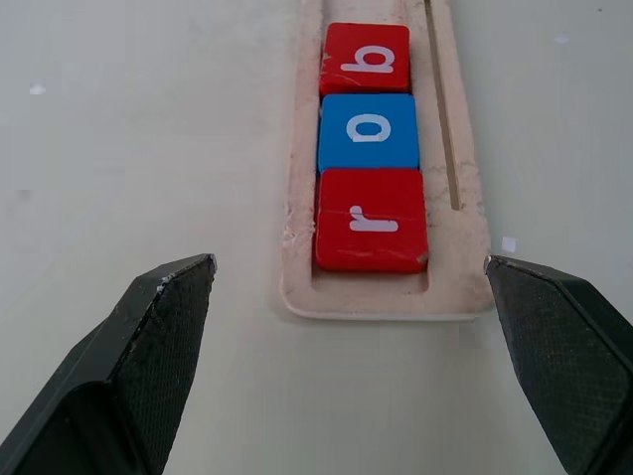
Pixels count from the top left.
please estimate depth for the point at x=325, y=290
11.5cm

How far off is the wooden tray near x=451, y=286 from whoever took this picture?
11.3cm

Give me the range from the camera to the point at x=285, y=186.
13.3cm

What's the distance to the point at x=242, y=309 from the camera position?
11.5cm

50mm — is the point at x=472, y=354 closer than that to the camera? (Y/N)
N

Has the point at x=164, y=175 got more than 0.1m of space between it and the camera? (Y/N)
Y

